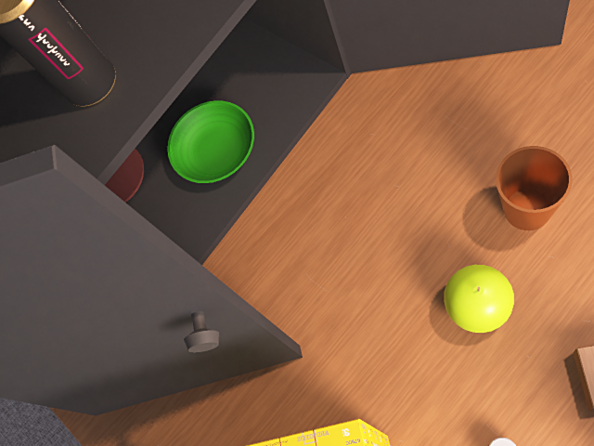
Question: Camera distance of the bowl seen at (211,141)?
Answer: 887 millimetres

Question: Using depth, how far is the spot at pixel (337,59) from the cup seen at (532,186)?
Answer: 280 millimetres

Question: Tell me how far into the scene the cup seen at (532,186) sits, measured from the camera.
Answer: 777 millimetres

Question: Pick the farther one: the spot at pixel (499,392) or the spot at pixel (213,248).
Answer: The spot at pixel (213,248)

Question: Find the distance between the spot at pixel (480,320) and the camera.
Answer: 698 millimetres

